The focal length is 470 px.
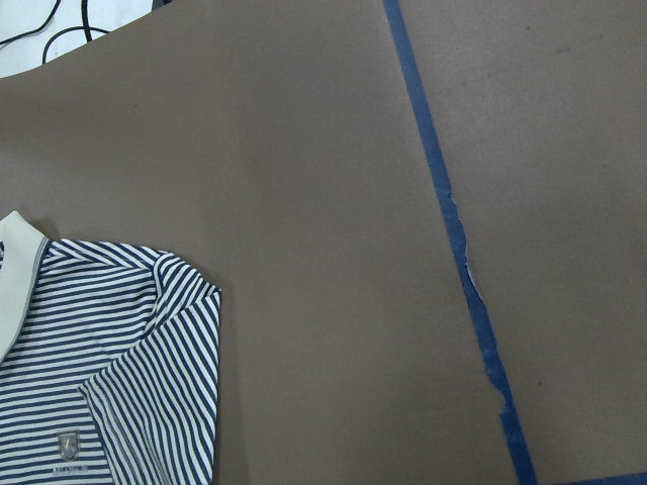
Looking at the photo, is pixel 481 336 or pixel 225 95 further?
pixel 225 95

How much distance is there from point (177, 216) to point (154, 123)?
81mm

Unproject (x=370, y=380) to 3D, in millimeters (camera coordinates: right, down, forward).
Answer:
(28, 87, 290)

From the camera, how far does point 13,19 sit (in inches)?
23.68

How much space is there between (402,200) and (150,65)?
24.0cm

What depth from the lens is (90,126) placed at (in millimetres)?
391

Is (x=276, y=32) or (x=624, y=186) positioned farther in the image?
(x=276, y=32)

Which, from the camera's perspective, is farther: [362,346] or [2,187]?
[2,187]

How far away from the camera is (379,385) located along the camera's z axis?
28.8 cm

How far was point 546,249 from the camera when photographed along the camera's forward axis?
272 mm

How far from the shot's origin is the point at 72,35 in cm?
56.4

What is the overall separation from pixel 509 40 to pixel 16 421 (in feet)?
1.480

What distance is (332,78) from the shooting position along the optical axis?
33.1cm

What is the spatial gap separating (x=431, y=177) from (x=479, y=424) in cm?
15.1

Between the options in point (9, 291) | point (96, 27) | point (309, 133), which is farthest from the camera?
point (96, 27)

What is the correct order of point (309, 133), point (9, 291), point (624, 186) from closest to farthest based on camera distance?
point (624, 186), point (309, 133), point (9, 291)

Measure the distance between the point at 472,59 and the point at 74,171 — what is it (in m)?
0.322

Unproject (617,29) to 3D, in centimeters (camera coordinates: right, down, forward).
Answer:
(17.6, -12.7, 27.9)

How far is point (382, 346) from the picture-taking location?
0.955ft

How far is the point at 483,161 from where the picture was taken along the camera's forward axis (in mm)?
291

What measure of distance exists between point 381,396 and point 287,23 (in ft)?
0.895

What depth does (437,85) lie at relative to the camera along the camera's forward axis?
30.7 cm

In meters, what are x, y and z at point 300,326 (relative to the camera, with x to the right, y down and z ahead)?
(-0.016, 0.057, 0.309)
